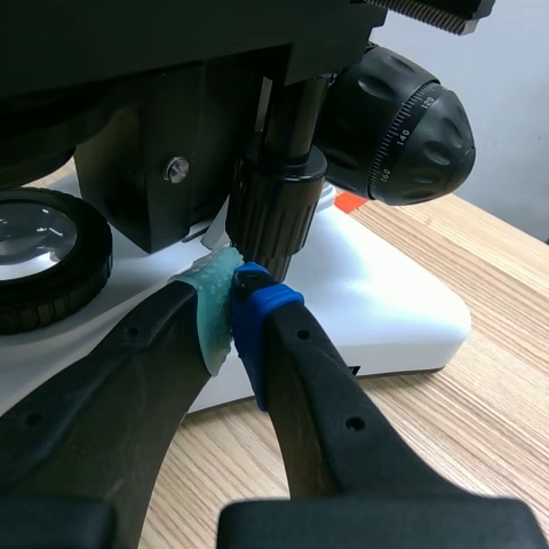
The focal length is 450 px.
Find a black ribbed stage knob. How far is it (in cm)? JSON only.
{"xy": [277, 219], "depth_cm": 13.5}
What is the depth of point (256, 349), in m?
0.104
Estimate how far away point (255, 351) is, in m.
0.105
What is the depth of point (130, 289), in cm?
16.0
